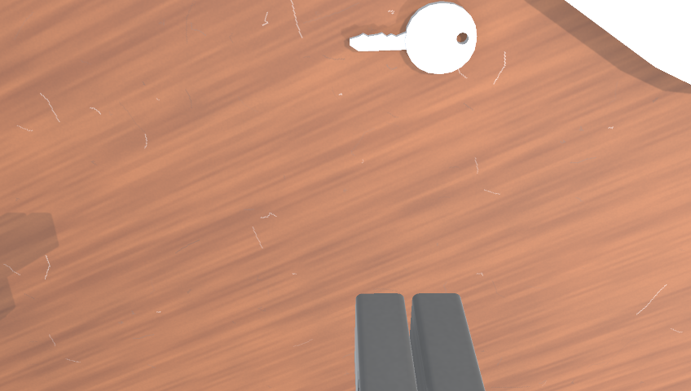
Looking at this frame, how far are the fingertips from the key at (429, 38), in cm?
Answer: About 14.9 centimeters
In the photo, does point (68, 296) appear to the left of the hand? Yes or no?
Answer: Yes
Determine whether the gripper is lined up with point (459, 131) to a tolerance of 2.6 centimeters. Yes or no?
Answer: No
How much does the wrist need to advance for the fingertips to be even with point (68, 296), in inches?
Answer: About 5.9 inches
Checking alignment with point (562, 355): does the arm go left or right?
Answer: Right
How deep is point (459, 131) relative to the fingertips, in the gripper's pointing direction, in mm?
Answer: About 149 millimeters
